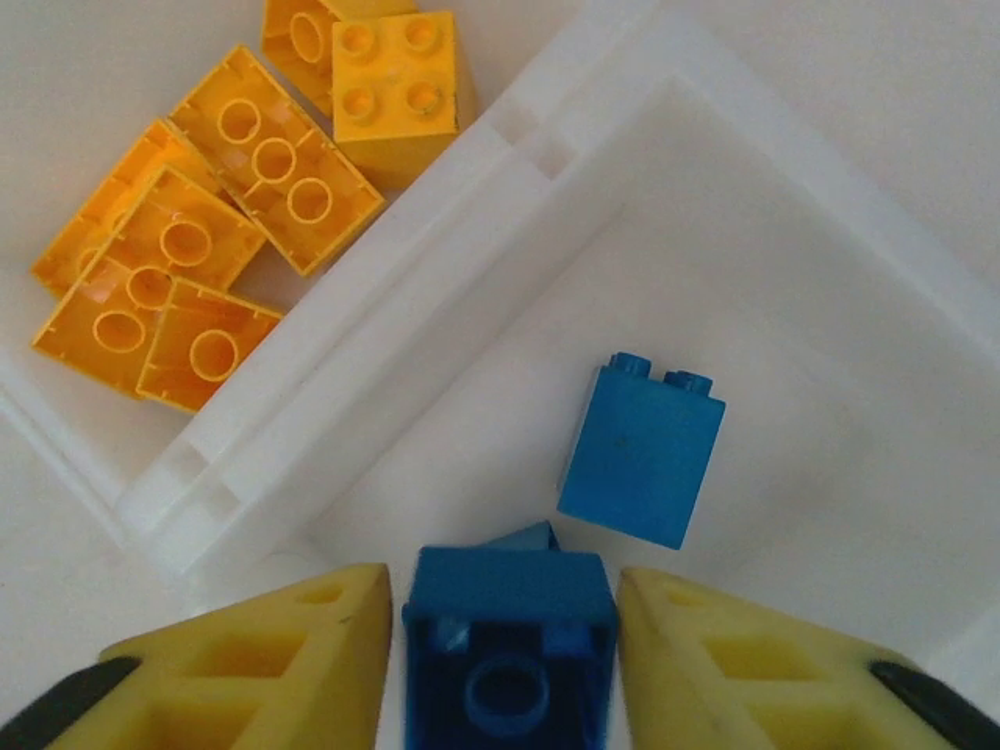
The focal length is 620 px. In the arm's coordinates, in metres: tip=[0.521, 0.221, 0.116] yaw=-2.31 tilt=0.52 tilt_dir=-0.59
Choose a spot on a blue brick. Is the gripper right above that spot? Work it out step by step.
Blue brick: pixel (508, 680)
Where the gripper would land: (505, 594)
Error right in the image ≈ 0.002 m
Error up in the image ≈ -0.009 m
Image right, in the arm's axes = (cos(yaw), sin(yaw)) = (cos(-2.31), sin(-2.31)) = (-0.674, -0.739)
Image up, in the arm's axes = (-sin(yaw), cos(yaw)) = (0.739, -0.674)
Move = error right × image right + error up × image up = 0.002 × (-0.674, -0.739) + (-0.009) × (0.739, -0.674) = (-0.008, 0.005) m
Goal = tip + move = (0.521, 0.221) + (-0.008, 0.005) = (0.513, 0.226) m
Distance to move = √((-0.008)² + 0.005²) = 0.009 m
Lined up (within 0.02 m)? 0.009 < 0.02, so yes
